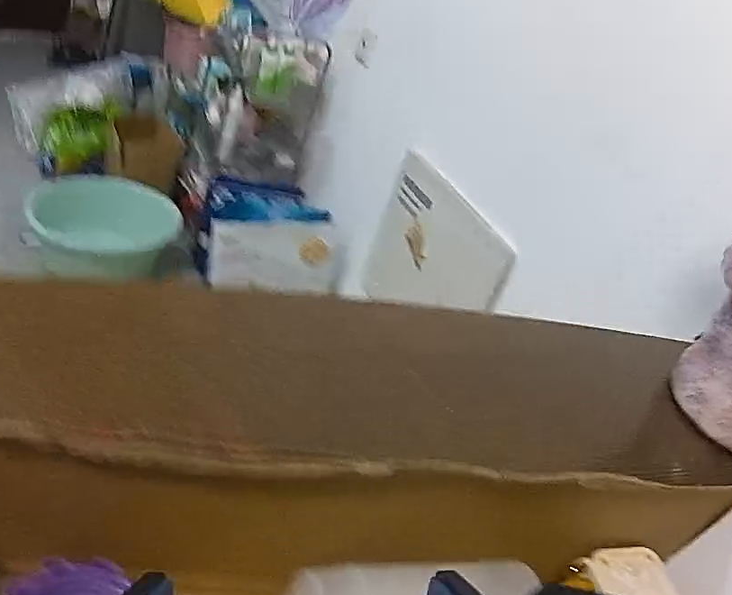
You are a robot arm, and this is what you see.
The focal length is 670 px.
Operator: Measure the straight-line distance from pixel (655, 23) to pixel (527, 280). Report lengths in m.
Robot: 0.43
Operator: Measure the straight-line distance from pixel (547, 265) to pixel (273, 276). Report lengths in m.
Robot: 0.72
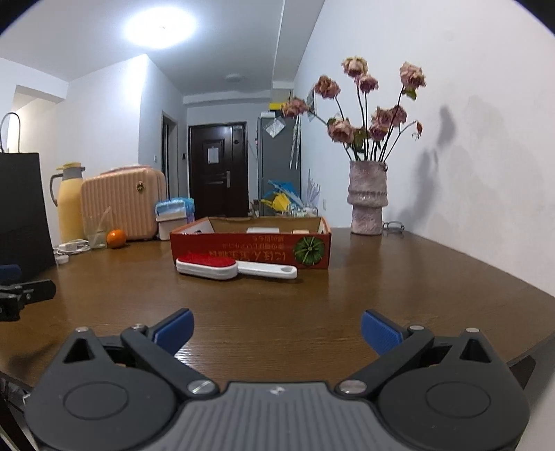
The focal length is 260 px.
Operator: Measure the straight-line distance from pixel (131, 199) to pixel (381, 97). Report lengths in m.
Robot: 1.08
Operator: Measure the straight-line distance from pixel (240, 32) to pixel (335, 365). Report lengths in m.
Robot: 3.21
